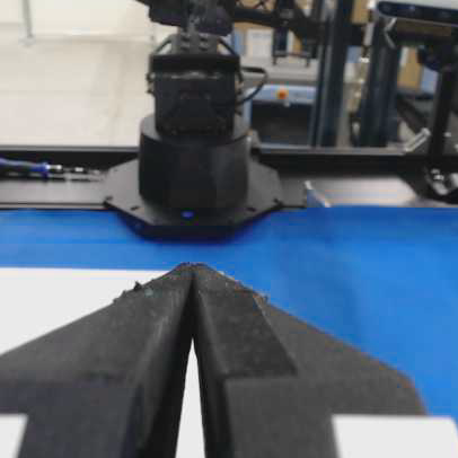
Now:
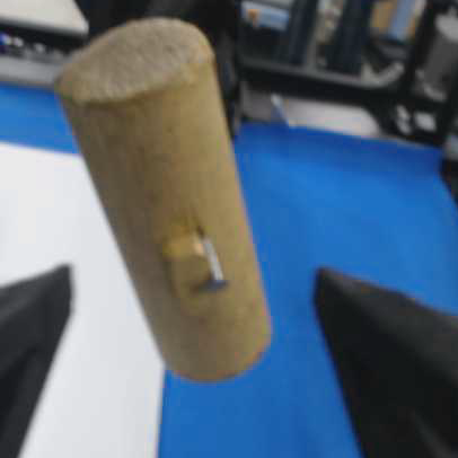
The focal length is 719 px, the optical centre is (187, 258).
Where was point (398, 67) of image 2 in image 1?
[426, 131]
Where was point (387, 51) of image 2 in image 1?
[421, 106]
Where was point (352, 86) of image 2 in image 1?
[383, 156]
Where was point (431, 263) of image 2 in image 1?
out of view
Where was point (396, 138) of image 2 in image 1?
[434, 201]
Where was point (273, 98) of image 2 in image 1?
[306, 182]
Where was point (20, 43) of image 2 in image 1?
[60, 167]
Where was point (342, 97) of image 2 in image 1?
[374, 169]
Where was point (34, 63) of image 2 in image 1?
[76, 184]
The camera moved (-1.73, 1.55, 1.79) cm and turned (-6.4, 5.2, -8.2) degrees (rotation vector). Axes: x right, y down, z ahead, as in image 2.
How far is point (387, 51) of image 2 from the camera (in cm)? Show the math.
Same point in image 1: (421, 106)
Lens distortion: small
Corrected for the turn = (421, 106) rotated by (6.4, -5.2, 8.2) degrees = (381, 56)
Disparity in x = 381 − 387 = -6 px, too small to triangulate
Depth ≈ 293.9 cm
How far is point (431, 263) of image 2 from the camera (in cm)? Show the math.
Same point in image 1: out of view, so can't triangulate
Depth ≈ 65.6 cm
